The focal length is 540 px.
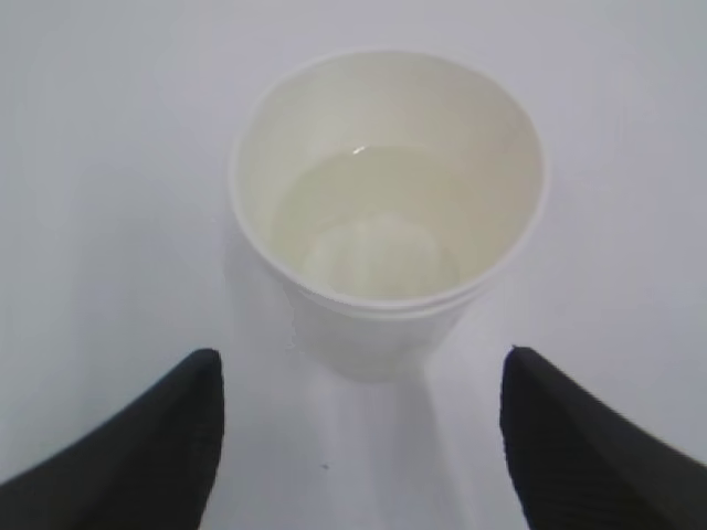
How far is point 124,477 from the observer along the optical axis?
0.241ft

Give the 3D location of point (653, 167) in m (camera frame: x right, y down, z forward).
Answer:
(0.128, -0.034, 0.233)

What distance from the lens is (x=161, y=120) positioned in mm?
246

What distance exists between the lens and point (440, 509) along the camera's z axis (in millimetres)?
162

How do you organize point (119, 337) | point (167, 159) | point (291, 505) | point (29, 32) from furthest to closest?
point (29, 32)
point (167, 159)
point (119, 337)
point (291, 505)

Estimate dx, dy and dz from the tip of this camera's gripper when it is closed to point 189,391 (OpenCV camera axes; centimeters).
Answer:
(-3.2, -0.6, -2.2)

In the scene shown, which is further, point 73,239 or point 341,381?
point 73,239

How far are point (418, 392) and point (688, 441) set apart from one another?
3.39 inches

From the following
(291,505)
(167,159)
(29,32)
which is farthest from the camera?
(29,32)

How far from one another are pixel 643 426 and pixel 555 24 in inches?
8.06

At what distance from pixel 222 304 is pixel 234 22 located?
0.162m

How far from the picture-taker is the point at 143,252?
20.9 cm

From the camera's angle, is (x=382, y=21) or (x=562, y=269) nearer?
(x=562, y=269)

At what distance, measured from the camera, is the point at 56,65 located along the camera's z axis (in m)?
0.265

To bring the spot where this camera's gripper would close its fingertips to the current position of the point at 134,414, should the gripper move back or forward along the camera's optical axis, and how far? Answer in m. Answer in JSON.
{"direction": "back", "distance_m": 0.031}

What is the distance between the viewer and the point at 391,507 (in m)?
0.163

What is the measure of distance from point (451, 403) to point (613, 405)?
5.3 cm

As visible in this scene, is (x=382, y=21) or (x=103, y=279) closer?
(x=103, y=279)

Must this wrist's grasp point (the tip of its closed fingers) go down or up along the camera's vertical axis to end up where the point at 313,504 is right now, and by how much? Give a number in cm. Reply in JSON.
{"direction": "down", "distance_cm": 4.5}

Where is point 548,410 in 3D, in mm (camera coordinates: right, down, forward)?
(34, 28, 94)

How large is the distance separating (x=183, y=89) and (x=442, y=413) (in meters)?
0.186

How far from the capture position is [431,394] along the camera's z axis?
18.0 centimetres

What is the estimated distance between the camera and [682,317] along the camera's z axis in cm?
19.6

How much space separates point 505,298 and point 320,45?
15.9 centimetres

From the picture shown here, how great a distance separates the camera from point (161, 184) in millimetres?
226

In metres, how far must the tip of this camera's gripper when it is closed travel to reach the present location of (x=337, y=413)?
0.061

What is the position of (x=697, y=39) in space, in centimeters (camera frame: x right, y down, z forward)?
(17.5, -10.6, 27.8)
